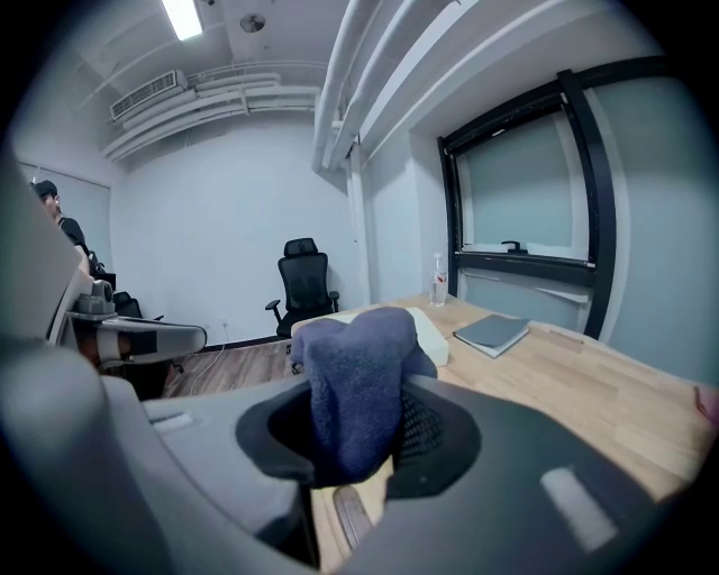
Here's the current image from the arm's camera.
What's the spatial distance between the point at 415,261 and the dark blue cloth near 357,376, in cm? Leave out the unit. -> 116.0
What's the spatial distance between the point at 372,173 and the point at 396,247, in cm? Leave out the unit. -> 86.5
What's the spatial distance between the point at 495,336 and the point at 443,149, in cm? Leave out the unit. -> 126.6
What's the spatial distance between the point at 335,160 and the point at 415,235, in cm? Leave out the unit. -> 126.0
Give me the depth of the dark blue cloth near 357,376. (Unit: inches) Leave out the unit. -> 3.1
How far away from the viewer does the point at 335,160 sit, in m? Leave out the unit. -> 1.549
